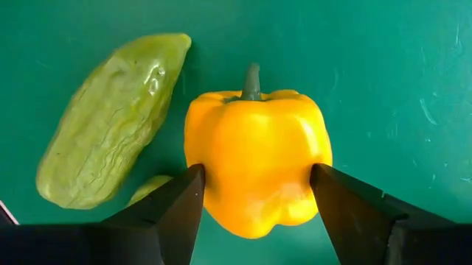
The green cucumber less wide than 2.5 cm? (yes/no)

No

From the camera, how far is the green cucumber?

Approx. 11.8 cm

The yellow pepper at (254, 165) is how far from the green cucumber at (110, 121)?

Approx. 7.5 cm

